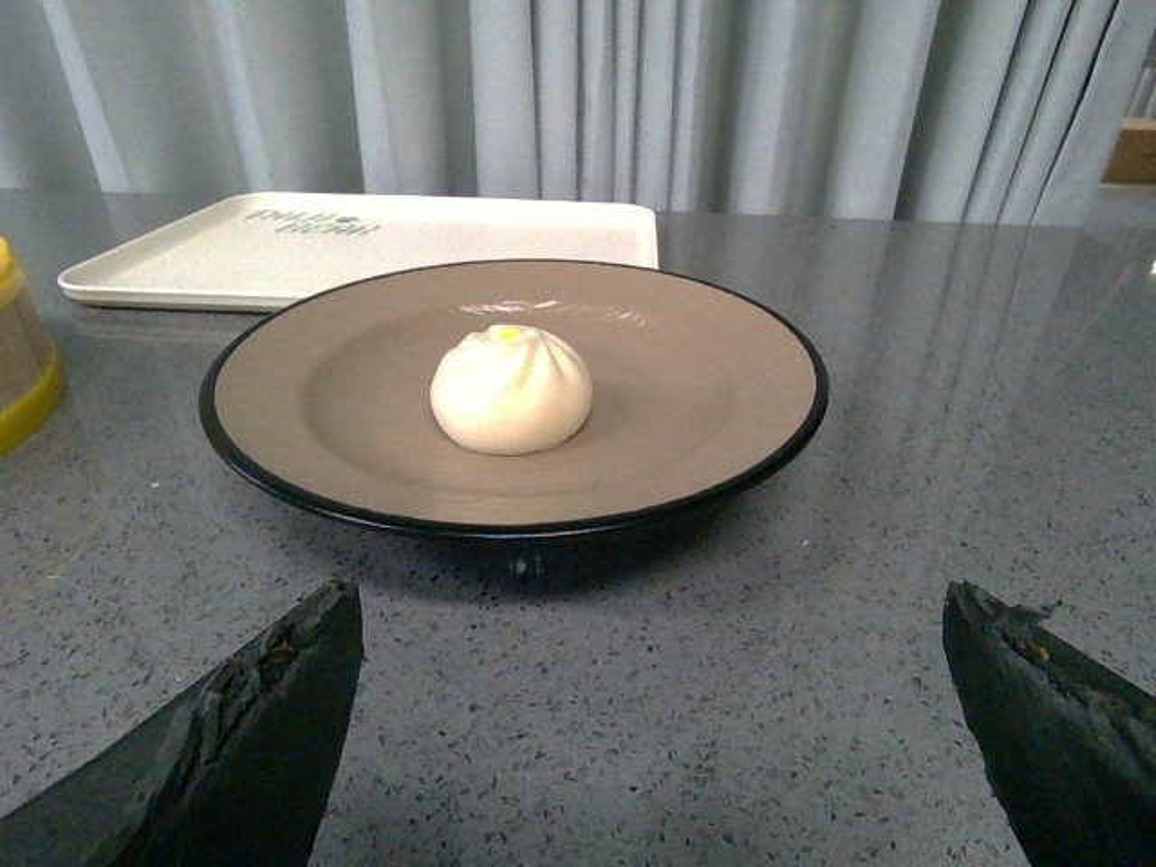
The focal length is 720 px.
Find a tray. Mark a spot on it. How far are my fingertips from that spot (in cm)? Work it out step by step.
Where the fingertips would meet: at (635, 603), depth ≈ 10.0 cm
Tray: at (259, 251), depth ≈ 54.0 cm
Ahead = object depth - fingertip depth = 54.0 - 10.0 = 44.0 cm
Right of the fingertips ≈ -24.9 cm
Down from the fingertips ≈ -16.6 cm
Straight-line distance = √(ahead² + right² + down²) = √(44.0² + (-24.9)² + (-16.6)²) = 53.2 cm
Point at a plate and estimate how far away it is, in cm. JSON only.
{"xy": [708, 383], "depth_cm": 29.1}
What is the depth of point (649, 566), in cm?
24.1
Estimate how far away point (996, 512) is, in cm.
27.4
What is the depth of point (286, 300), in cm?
43.1
